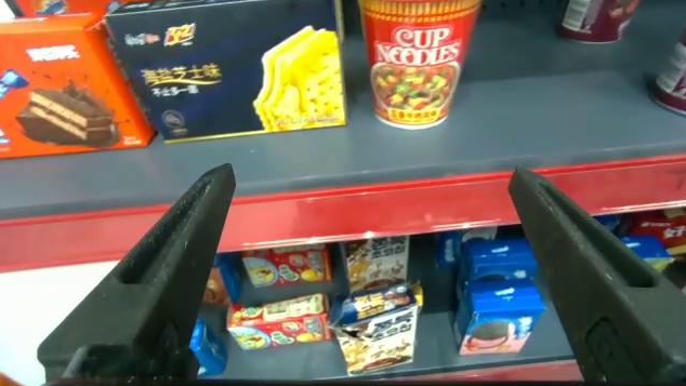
Measured from the camera, the cup noodles @ (418, 58) is 0.252 meters away.
Of the two, the spot at (553, 200) and the dark blue box @ (232, 69), the farther is the dark blue box @ (232, 69).
The red edge strip @ (376, 210) is at a depth of 0.262 meters.
From where the picture was taken, the spot at (326, 22) is about 0.250 meters away.
